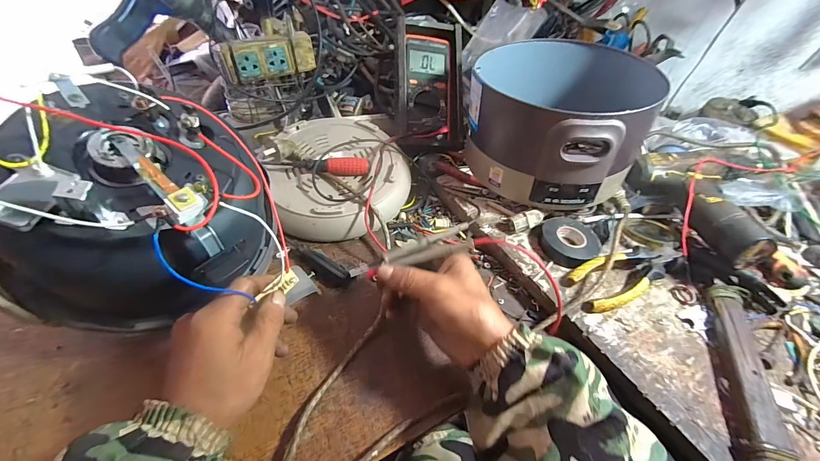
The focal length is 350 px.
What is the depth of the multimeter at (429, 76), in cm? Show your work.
Edge pixels: (428, 20), (427, 150)
True size ≈ 21.7 cm
Size in pixels = sqrt((428 - 427)^2 + (150 - 20)^2) = 130 px
Distance = focal length * true size / size in pixels = 350 * 21.7 / 130 = 58.4 cm
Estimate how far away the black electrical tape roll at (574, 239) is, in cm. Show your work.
Edge pixels: (539, 242), (601, 242)
True size ≈ 8.1 cm
Size in pixels = 601 - 539 = 62 px
Distance = focal length * true size / size in pixels = 350 * 8.1 / 62 = 45.7 cm
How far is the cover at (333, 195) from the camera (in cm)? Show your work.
Edge pixels: (269, 180), (411, 180)
True size ≈ 20.3 cm
Size in pixels = 411 - 269 = 142 px
Distance = focal length * true size / size in pixels = 350 * 20.3 / 142 = 50.0 cm
